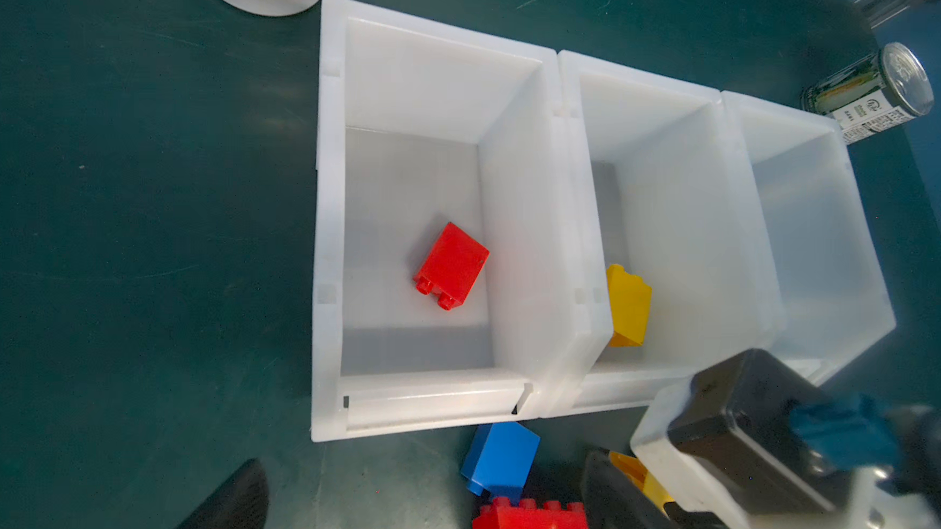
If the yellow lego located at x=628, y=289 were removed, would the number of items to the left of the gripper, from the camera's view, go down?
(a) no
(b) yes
(a)

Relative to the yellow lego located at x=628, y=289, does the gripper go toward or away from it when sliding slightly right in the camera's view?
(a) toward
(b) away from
(a)

